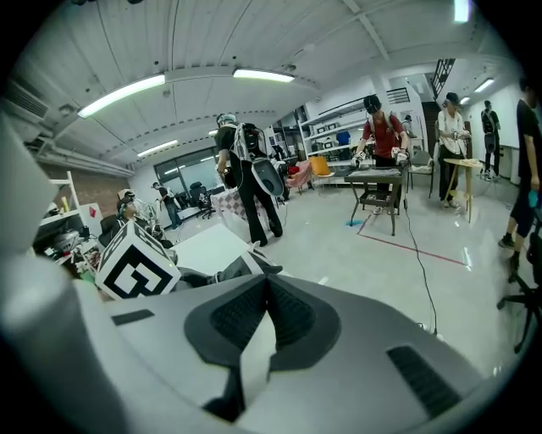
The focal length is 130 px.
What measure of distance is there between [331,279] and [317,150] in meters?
3.266

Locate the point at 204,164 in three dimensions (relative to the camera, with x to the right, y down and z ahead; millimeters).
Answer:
(-2556, -1909, 4498)

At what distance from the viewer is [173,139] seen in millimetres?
3030

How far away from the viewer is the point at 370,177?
1063 millimetres

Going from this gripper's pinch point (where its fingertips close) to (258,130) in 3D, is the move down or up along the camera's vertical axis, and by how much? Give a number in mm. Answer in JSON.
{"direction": "up", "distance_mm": 936}

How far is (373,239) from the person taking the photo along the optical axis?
117.5cm

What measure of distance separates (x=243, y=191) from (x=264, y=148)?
0.544 m

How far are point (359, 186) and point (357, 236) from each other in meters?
2.005

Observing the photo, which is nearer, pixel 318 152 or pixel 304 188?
pixel 318 152

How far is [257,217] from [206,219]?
2.826 metres

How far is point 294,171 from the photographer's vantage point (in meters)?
3.579

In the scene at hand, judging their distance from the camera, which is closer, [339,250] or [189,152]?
[339,250]

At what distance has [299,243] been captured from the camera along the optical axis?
1548 mm

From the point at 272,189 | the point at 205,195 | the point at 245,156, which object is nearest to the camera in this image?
the point at 245,156

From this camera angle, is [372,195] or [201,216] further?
[201,216]

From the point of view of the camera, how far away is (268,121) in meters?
4.427

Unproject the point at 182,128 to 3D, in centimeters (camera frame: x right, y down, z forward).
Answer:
(-241.2, -235.2, 272.6)

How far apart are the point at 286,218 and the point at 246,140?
149.2 cm

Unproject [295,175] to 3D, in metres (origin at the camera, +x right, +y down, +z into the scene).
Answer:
(0.691, -1.041, 3.315)

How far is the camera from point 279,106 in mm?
3648

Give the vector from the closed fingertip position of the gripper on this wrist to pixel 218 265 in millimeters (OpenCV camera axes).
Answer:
(-135, 91, 220)

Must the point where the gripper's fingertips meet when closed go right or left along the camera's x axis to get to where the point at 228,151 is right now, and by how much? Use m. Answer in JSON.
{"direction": "left", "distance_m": 0.437}

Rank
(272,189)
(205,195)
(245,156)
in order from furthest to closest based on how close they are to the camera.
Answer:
(205,195), (272,189), (245,156)

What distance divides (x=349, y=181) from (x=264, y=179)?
96.6 centimetres

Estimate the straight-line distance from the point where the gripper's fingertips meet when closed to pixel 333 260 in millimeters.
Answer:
1279

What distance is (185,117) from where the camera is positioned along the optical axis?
249.7 cm

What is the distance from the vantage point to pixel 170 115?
6.861ft
